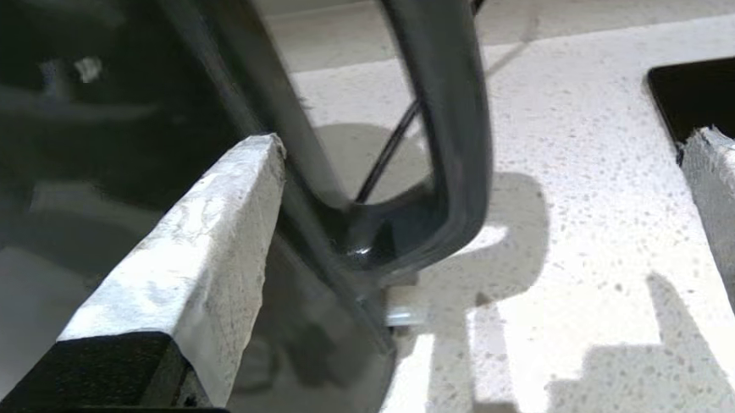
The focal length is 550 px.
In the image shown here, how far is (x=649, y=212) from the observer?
279mm

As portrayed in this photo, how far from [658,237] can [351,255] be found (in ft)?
0.575

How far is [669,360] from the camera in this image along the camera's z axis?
23.4cm

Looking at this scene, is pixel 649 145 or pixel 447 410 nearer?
pixel 447 410

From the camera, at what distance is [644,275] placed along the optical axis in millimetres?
260

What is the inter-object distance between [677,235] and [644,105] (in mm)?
97

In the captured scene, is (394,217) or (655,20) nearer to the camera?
(394,217)

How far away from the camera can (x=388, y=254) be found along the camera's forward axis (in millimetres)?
185

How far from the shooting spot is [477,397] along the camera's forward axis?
0.811 feet

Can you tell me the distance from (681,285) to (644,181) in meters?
0.065

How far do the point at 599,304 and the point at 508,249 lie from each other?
0.177 feet

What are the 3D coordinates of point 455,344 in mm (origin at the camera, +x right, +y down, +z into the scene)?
(43, 66, 264)

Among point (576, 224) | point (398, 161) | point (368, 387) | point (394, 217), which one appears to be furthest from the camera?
point (398, 161)

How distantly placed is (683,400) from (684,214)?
99 mm

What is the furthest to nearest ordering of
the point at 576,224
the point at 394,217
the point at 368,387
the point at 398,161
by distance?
1. the point at 398,161
2. the point at 576,224
3. the point at 368,387
4. the point at 394,217

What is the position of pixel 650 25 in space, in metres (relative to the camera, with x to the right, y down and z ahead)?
(0.195, -0.125, 0.352)

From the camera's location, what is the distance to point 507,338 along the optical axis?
0.850 feet

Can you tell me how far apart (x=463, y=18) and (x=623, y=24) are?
0.305 meters

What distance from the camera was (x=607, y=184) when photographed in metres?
0.296

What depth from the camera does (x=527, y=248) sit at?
28.5cm

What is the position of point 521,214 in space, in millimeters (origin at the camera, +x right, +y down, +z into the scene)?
(86, 5, 298)

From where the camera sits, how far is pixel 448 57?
113 millimetres

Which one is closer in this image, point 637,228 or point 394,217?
point 394,217
